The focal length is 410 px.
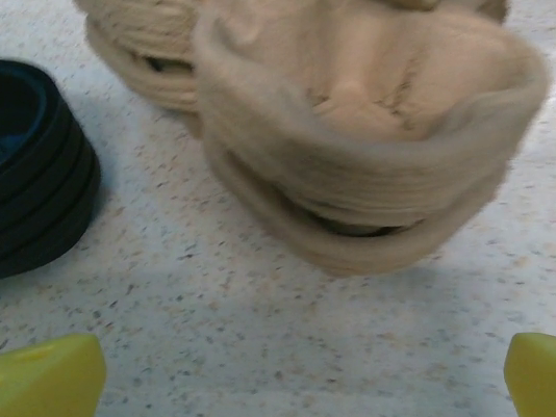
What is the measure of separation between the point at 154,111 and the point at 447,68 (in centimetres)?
16.5

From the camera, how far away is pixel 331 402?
0.146 meters

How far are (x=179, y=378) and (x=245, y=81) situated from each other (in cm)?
10.9

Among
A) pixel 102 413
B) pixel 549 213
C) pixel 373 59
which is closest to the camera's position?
pixel 102 413

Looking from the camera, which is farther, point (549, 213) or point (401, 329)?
point (549, 213)

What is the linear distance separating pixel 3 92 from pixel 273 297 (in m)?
0.145

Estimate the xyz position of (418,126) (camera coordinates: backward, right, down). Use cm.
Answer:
(-15.9, 5.6, -3.3)

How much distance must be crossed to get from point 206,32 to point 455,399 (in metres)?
0.155

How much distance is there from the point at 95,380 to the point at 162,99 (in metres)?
0.124

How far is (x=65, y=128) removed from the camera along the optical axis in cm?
15.9

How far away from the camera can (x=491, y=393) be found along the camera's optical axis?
147 mm

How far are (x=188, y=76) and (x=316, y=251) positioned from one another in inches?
3.77

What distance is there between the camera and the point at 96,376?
0.094 m

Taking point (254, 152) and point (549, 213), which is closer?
point (254, 152)

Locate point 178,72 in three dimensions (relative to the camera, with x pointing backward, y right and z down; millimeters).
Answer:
(-171, -41, -57)

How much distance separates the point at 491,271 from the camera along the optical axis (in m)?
0.178

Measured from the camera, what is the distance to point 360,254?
0.123 meters

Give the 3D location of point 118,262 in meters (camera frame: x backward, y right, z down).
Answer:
(-0.182, -0.070, 0.024)

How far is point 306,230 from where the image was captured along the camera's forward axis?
0.409 feet

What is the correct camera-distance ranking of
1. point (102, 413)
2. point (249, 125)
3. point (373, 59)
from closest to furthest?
1. point (249, 125)
2. point (102, 413)
3. point (373, 59)

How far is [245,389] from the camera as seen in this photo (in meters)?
0.150

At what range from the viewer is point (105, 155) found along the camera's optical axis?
0.726 ft

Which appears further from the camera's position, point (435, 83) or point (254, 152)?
point (435, 83)
